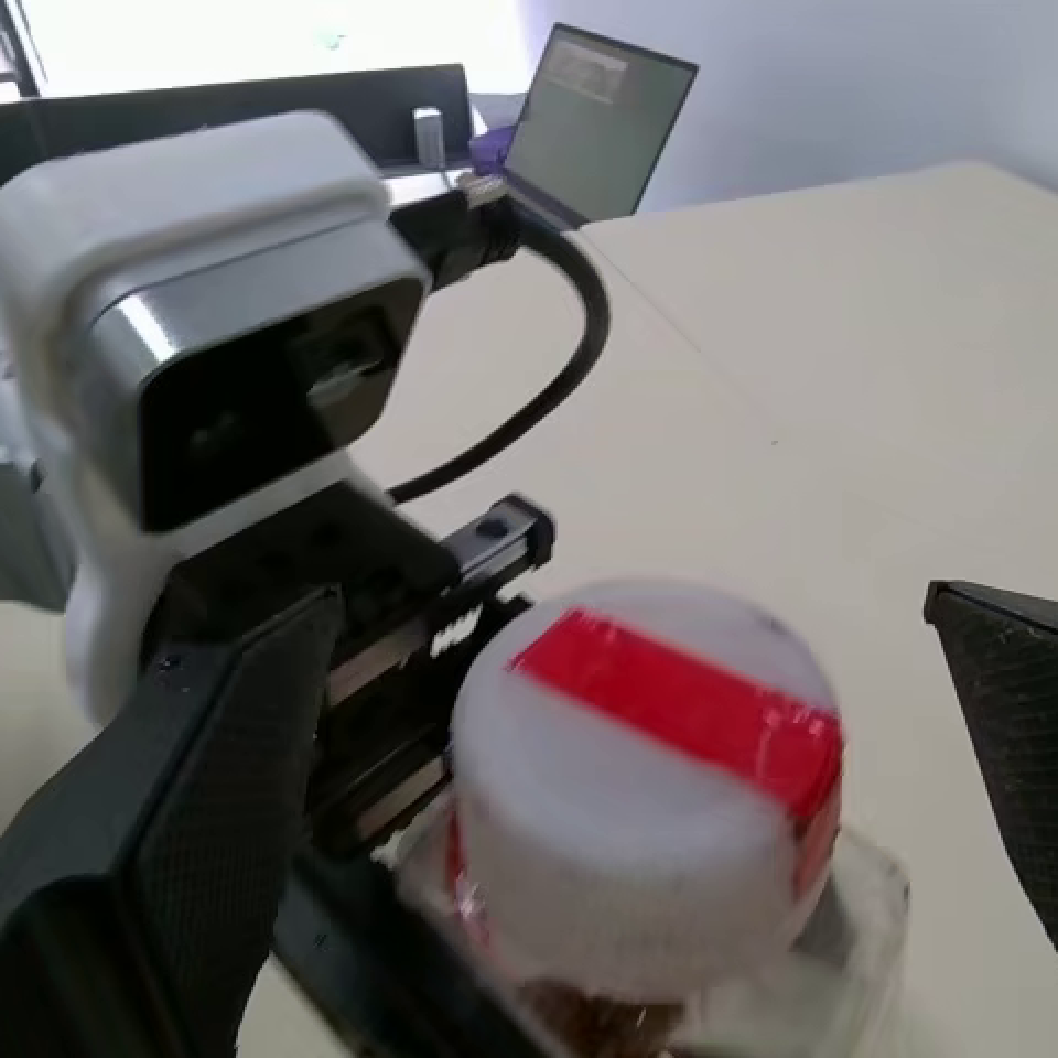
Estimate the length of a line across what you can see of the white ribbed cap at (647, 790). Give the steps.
Physical size: about 3.3 cm
Endpoints: (458, 776), (774, 800)
Size in the image = sqrt((774 - 458)^2 + (800 - 776)^2) = 317 px
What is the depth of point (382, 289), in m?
0.11
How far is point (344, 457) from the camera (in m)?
0.15
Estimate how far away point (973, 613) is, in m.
0.09
